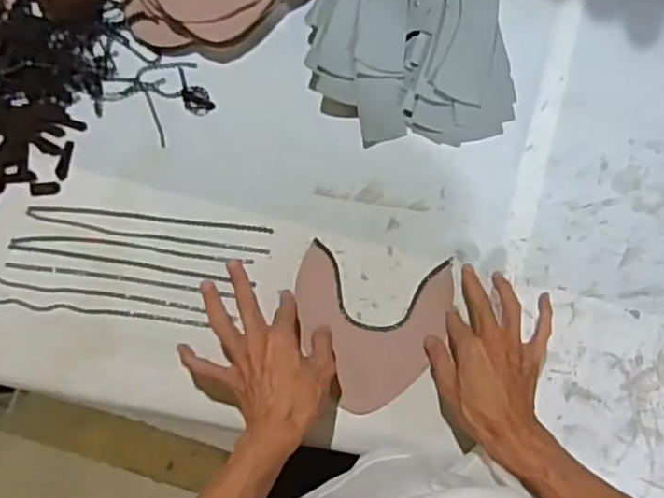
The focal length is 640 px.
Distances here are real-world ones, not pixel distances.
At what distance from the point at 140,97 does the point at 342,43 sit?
0.222 metres

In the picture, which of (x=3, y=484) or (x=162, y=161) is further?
(x=3, y=484)

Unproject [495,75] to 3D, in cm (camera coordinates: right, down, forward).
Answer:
(17.1, -18.0, 65.4)

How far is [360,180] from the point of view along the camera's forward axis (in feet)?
2.293

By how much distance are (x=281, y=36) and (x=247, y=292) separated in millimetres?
282

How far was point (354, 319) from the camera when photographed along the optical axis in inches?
26.70

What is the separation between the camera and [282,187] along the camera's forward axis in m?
0.710

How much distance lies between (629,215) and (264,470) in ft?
1.497

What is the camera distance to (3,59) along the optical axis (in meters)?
0.735

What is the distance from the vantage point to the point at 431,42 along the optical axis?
0.667m

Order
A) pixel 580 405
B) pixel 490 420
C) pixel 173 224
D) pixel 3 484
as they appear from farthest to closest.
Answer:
pixel 3 484
pixel 173 224
pixel 580 405
pixel 490 420

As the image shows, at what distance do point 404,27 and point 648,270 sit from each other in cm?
36.7

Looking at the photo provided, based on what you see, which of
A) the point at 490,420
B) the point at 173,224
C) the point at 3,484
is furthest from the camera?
the point at 3,484

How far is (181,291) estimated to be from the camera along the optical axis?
707mm

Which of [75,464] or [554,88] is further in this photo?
[75,464]

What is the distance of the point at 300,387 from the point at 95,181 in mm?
327

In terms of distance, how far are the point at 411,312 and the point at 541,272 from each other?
0.147 metres

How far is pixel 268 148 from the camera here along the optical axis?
717 millimetres

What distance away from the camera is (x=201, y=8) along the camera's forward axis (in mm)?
710

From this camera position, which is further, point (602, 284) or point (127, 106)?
point (127, 106)

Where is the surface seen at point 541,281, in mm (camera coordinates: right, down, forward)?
(226, 35, 664)

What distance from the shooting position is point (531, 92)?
693 millimetres

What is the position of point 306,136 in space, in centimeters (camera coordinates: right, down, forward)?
(-2.1, -11.9, 71.2)
